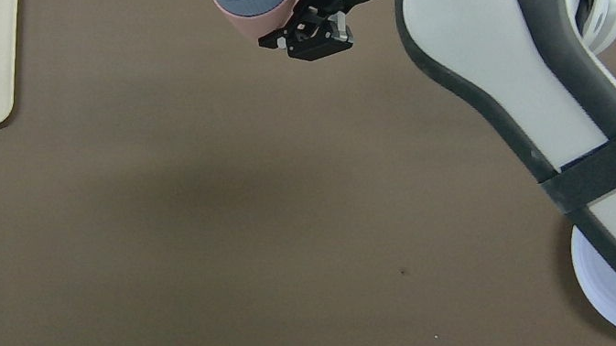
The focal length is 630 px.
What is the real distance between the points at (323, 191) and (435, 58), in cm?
51.2
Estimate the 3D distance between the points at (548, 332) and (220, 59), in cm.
56.9
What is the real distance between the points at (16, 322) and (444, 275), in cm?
56.5
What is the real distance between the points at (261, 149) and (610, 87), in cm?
57.6
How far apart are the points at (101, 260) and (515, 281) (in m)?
0.555
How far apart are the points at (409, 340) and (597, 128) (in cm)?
58.7
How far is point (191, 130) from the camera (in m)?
0.852
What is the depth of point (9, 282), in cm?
82.5
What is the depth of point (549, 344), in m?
0.821
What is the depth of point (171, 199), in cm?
84.5
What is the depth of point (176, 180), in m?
0.849
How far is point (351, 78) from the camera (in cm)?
86.9
